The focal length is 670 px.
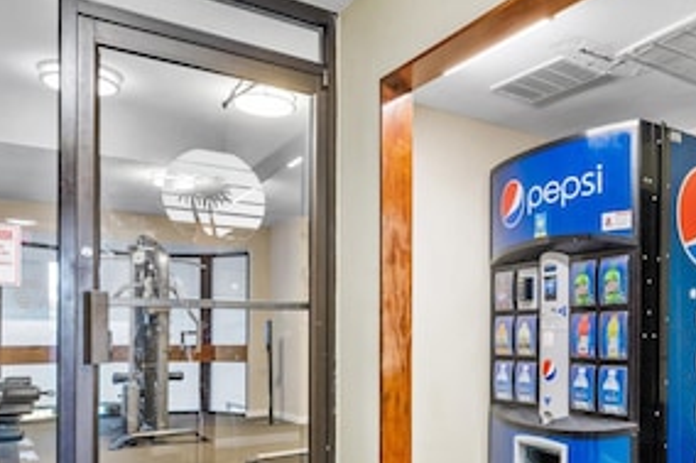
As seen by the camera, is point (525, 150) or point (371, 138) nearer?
point (371, 138)

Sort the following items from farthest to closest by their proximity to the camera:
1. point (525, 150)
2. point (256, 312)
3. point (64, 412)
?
point (525, 150)
point (256, 312)
point (64, 412)

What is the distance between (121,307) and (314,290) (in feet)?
2.85

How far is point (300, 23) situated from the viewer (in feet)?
12.2

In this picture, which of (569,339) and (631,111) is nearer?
(569,339)

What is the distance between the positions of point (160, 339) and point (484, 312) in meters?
1.84

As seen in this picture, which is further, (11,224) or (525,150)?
(525,150)

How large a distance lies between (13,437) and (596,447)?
3139 millimetres

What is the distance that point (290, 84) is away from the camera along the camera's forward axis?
3646mm

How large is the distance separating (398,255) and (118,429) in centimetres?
145

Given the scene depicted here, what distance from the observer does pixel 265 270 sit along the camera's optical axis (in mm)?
3553

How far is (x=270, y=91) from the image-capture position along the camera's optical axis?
3687mm

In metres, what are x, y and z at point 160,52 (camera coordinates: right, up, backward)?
(-0.75, 0.74, -3.37)

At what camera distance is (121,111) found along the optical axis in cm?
345

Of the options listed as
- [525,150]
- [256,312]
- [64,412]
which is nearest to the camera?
[64,412]

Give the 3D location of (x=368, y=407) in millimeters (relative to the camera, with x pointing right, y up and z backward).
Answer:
(102, -832, -3136)

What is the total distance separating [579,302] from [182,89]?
2172mm

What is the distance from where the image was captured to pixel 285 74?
143 inches

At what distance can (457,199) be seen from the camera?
416cm

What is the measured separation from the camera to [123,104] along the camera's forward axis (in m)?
3.47

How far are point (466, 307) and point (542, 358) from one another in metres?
0.67

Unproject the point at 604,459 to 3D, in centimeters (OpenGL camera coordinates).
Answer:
(123, -110, -297)

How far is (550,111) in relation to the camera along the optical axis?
4115 mm
